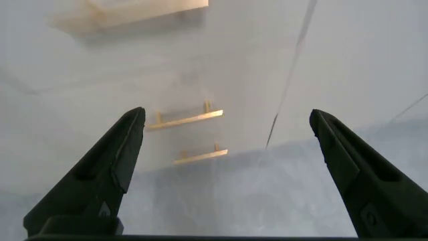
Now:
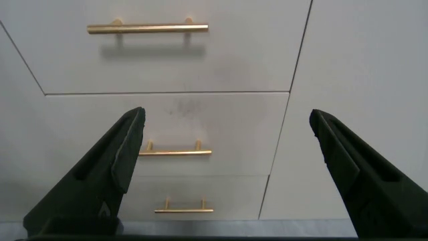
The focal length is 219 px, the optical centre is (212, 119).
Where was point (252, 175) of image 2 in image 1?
[257, 120]
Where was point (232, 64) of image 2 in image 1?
[231, 28]
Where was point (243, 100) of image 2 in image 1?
[245, 60]
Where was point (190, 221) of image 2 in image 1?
[206, 163]
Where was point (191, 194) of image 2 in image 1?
[204, 145]
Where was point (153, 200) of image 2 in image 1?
[171, 155]
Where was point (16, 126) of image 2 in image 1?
[30, 126]
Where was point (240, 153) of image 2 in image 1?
[245, 105]
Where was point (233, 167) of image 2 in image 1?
[240, 117]
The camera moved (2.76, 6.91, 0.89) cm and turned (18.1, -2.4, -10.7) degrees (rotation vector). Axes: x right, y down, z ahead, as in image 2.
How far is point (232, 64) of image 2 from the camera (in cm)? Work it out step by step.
Same point in image 1: (231, 28)
Lens distortion: small
With the camera's turn undone = (231, 28) rotated by (-18.1, 2.4, 10.7) degrees = (248, 107)
Shift in y = 107 - 64 = 43 px
Pixels from centre = 107 - 119 = -12 px
Depth = (focal length × move down - pixels from centre × move ahead) / shift = (219 × 6.91 - (-12) × 0.89) / 43 = (1513.29 - (-10.68)) / 43 = 1523.97 / 43 = 35.4 cm
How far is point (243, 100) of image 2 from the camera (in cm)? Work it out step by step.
Same point in image 1: (245, 60)
Lens distortion: small
With the camera's turn undone = (245, 60) rotated by (-18.1, 2.4, 10.7) degrees = (257, 138)
Shift in y = 138 - 100 = 38 px
Pixels from centre = 138 - 119 = 19 px
Depth = (focal length × move down - pixels from centre × move ahead) / shift = (219 × 6.91 - 19 × 0.89) / 38 = (1513.29 - 16.91) / 38 = 1496.38 / 38 = 39.4 cm
